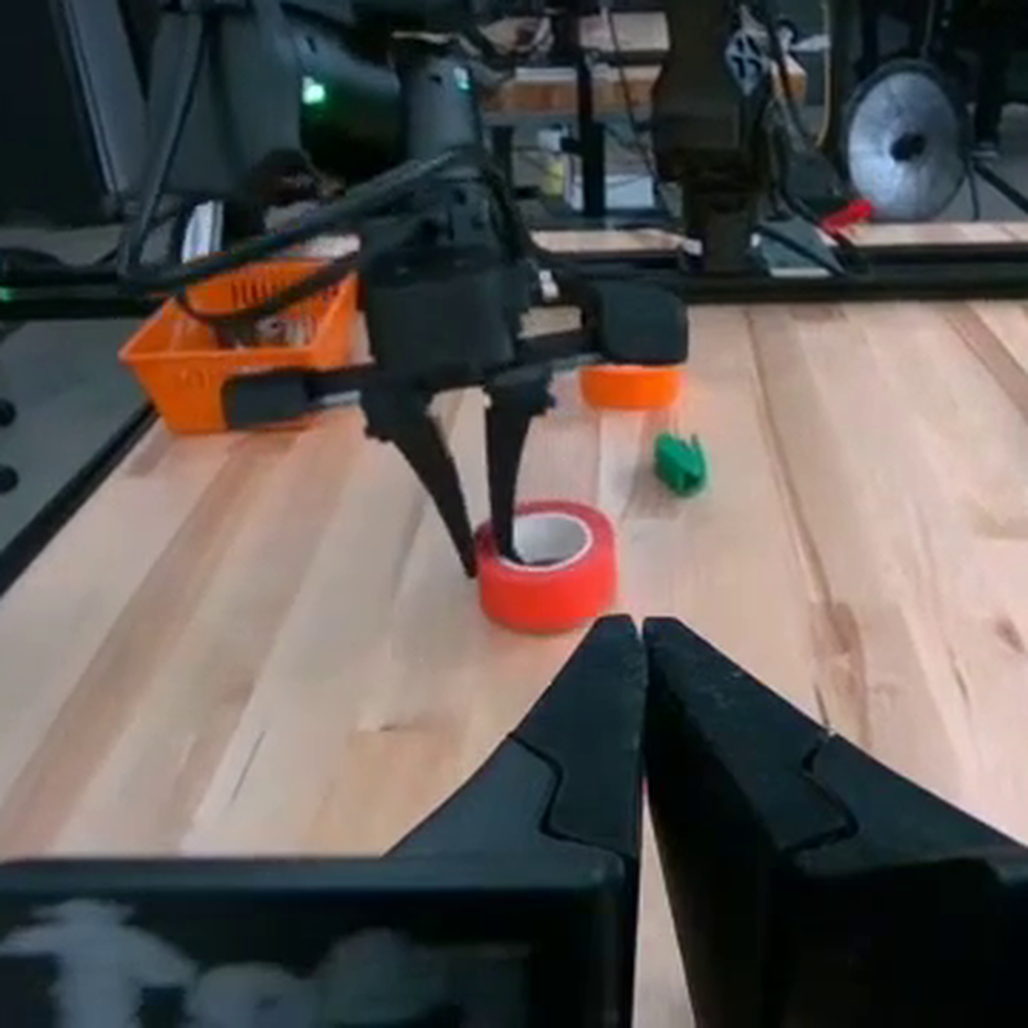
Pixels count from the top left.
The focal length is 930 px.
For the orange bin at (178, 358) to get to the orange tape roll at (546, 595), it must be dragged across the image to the right.
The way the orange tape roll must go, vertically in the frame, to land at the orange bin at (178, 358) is up.
